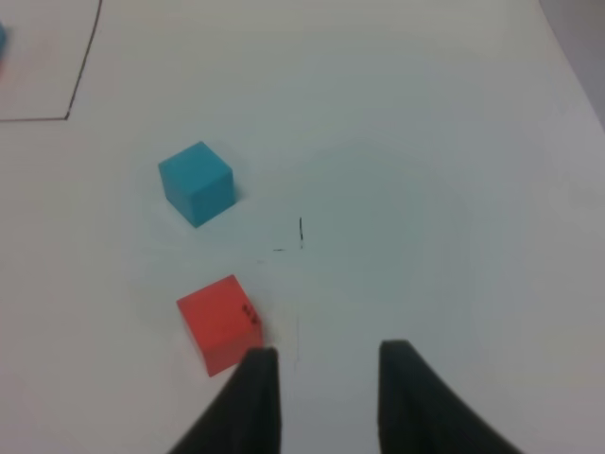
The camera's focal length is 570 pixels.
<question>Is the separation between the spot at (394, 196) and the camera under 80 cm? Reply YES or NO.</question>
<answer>YES.</answer>
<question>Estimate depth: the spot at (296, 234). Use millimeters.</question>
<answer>445 mm.</answer>
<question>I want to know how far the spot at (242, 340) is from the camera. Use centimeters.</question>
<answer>35.8 cm.</answer>
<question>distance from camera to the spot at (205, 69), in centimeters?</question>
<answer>56.2 cm.</answer>
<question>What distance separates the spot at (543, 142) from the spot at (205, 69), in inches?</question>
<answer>12.7 in.</answer>
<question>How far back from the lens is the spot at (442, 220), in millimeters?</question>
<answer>460 mm.</answer>
